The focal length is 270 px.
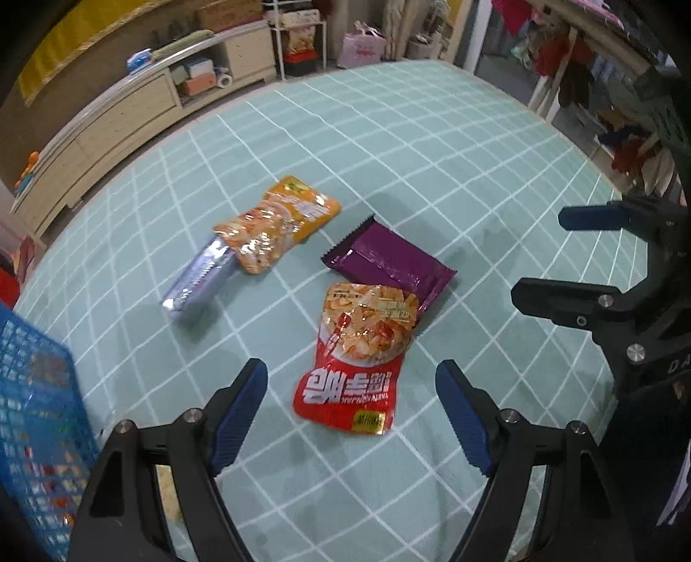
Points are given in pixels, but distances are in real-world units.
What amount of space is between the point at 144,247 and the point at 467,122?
1.327ft

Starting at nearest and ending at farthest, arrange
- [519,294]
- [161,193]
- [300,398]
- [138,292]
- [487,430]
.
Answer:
[487,430]
[519,294]
[300,398]
[138,292]
[161,193]

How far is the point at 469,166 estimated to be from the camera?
23.9cm

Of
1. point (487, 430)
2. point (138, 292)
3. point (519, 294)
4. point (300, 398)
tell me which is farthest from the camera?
point (138, 292)

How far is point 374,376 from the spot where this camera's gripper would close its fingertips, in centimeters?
2.6

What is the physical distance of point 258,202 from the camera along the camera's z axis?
0.677 feet

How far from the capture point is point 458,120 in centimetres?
28.0

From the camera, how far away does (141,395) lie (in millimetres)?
138

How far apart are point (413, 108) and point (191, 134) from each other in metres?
0.29

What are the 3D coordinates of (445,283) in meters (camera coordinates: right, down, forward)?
(0.066, -0.004, 0.175)

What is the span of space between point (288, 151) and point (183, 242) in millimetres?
133

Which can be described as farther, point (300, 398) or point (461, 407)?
point (300, 398)

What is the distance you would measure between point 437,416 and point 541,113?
0.94 meters

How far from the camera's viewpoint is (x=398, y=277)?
17.4 centimetres

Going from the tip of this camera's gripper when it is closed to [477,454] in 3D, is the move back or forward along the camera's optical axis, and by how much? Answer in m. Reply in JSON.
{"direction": "back", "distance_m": 0.067}

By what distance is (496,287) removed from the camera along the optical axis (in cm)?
18.3

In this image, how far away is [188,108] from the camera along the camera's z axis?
939mm

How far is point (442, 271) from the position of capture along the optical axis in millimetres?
179

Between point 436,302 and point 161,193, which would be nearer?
point 436,302

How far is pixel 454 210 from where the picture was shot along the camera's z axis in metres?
0.21

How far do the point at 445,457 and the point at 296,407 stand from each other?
0.10 m

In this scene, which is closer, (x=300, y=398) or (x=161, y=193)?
(x=300, y=398)

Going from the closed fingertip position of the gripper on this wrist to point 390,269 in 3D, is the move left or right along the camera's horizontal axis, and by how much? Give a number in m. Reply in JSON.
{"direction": "right", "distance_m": 0.028}

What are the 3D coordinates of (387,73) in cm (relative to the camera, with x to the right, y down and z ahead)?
(6.5, -36.4, 33.6)

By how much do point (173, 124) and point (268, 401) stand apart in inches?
60.41

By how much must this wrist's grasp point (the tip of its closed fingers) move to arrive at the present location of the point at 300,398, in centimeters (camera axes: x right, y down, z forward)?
(-2.8, 2.9, 1.4)

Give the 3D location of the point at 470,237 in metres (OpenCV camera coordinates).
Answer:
(0.100, -0.043, 0.200)
